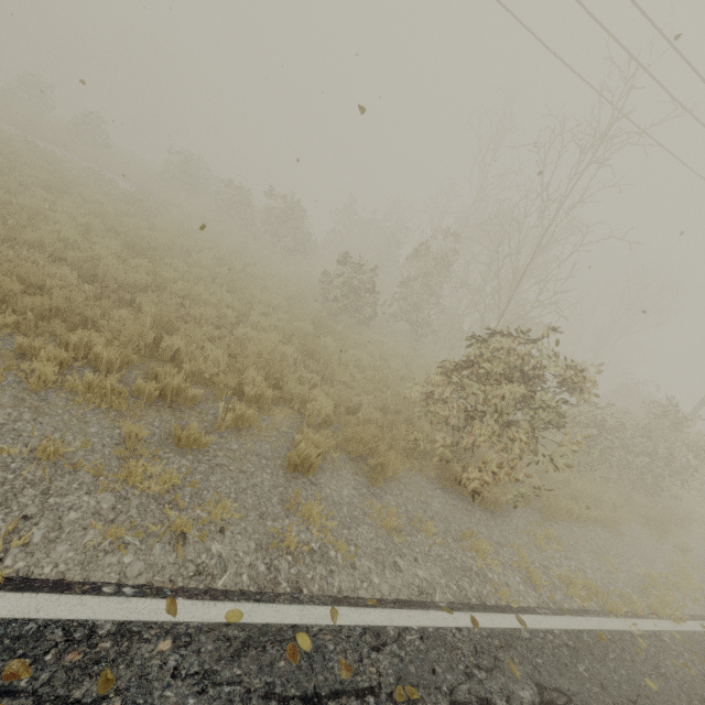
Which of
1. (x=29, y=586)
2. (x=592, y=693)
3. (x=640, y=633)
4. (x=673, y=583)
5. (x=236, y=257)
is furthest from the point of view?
(x=236, y=257)

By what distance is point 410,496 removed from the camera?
5.73 metres

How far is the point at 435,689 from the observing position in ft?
9.90

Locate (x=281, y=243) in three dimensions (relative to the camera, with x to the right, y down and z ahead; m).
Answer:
(-4.14, -6.33, 20.56)

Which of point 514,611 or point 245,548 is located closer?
point 245,548

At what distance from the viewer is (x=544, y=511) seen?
7242 mm

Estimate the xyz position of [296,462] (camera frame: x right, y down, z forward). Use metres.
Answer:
(-0.76, 1.49, 4.80)

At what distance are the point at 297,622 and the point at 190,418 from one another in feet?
9.69

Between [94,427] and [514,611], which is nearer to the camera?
[94,427]

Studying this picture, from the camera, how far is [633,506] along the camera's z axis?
1050cm

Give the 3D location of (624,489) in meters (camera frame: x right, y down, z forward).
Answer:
(8.55, 4.32, 11.10)

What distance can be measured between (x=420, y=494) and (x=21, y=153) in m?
17.9

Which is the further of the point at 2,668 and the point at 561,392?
the point at 561,392

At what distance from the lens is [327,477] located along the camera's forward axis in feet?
16.9

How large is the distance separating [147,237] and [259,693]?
36.2 feet

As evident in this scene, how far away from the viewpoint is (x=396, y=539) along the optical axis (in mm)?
4633

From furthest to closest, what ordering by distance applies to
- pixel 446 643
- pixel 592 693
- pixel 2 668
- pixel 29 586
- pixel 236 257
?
1. pixel 236 257
2. pixel 592 693
3. pixel 446 643
4. pixel 29 586
5. pixel 2 668

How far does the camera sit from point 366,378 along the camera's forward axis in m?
9.59

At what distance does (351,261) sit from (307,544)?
11.0 meters

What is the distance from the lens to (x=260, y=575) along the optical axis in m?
3.34

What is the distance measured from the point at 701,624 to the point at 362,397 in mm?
7195
